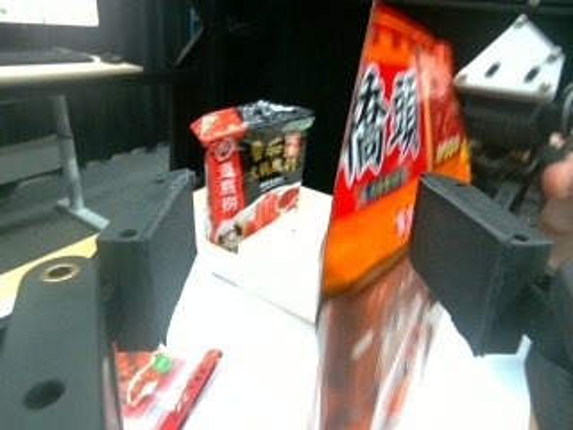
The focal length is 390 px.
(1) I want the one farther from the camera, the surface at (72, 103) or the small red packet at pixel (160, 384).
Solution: The surface at (72, 103)
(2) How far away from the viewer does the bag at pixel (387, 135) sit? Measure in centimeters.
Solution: Roughly 14.1 centimetres
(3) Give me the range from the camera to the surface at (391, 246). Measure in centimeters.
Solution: Roughly 15.4 centimetres
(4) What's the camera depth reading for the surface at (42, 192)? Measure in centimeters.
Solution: Roughly 205.5 centimetres
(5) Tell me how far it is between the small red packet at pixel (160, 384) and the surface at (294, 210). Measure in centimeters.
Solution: Roughly 28.2 centimetres
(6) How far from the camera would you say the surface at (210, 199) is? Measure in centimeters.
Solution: Roughly 44.2 centimetres
